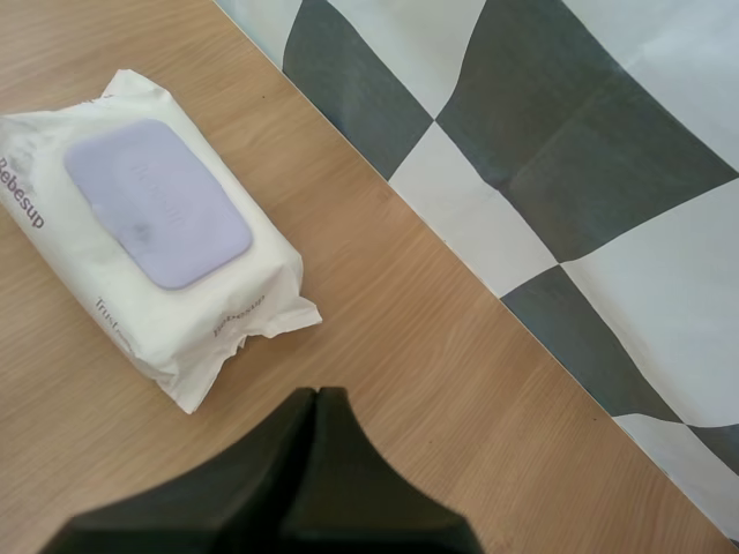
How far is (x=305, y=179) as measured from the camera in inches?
15.90

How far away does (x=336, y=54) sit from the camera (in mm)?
392

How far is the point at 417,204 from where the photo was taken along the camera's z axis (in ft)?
1.406

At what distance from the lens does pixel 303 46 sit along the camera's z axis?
0.409 meters

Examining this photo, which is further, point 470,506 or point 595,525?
point 595,525

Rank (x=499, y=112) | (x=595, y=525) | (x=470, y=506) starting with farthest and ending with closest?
(x=595, y=525) → (x=470, y=506) → (x=499, y=112)

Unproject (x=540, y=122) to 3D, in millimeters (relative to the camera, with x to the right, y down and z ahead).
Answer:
(105, -99, 277)

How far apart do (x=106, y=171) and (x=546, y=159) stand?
0.276m

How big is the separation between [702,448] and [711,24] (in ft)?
1.045

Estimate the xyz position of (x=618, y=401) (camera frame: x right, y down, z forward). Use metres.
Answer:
(0.224, 0.109, 0.405)

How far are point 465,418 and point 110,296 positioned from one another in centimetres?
27.9

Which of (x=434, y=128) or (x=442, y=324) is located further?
(x=442, y=324)

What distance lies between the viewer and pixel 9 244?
0.304 metres

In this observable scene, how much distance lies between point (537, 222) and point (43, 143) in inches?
13.25

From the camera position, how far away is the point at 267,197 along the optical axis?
15.11 inches

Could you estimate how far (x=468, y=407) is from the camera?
378 mm

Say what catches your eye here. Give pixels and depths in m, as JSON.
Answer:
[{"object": "pack", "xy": [150, 237], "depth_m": 0.261}]

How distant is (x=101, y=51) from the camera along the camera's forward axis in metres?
0.379
